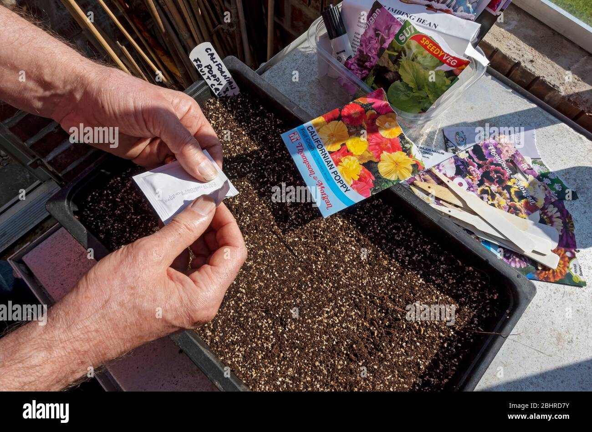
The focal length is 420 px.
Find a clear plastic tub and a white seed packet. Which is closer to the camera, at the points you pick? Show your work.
Clear plastic tub: at (358, 87), depth ≈ 39.2 cm
White seed packet: at (181, 188), depth ≈ 32.9 cm
Compare the depths: 32.9 < 39.2
Answer: white seed packet
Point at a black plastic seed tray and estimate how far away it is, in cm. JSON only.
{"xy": [395, 195], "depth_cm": 36.6}
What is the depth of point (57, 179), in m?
0.513
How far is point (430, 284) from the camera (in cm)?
36.3
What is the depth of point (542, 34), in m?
0.467
